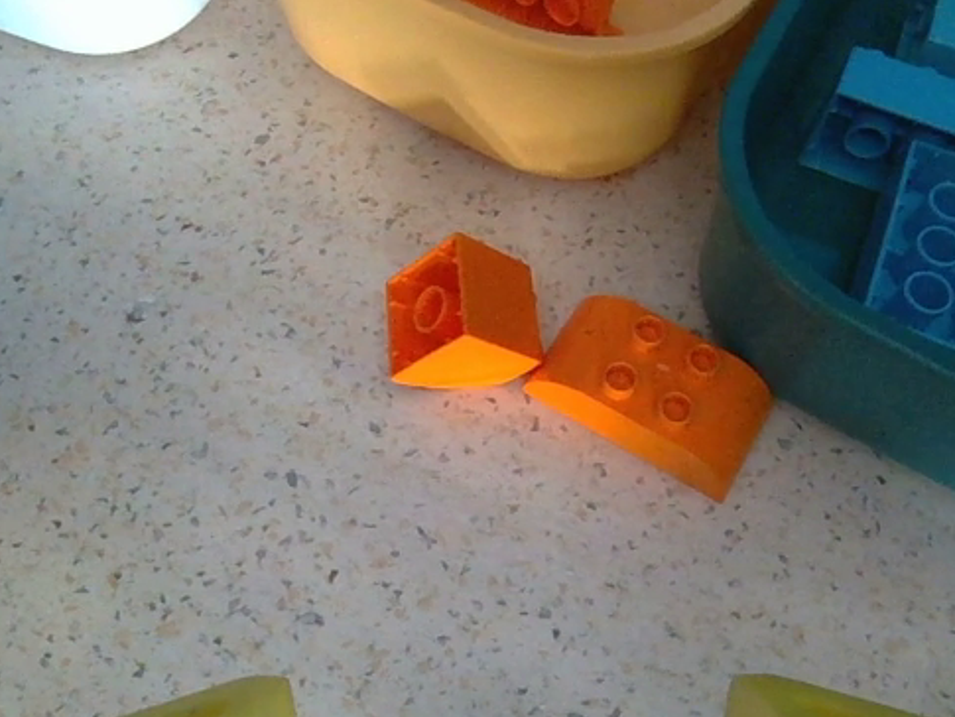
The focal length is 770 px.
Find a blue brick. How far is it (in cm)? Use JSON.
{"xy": [934, 253], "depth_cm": 21.7}
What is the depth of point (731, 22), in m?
0.185
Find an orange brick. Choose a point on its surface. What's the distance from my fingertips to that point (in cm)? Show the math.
Where the fingertips would meet: pixel (508, 715), depth ≈ 9.3 cm
Orange brick: pixel (627, 373), depth ≈ 20.1 cm
Ahead = object depth − fingertip depth = 20.1 − 9.3 = 10.8 cm
Right of the fingertips ≈ 3.3 cm
Down from the fingertips ≈ -4.9 cm
Total distance = √(ahead² + right² + down²) = √(10.8² + 3.3² + (-4.9)²) = 12.3 cm
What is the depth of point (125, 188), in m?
0.244
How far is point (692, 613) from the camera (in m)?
0.199
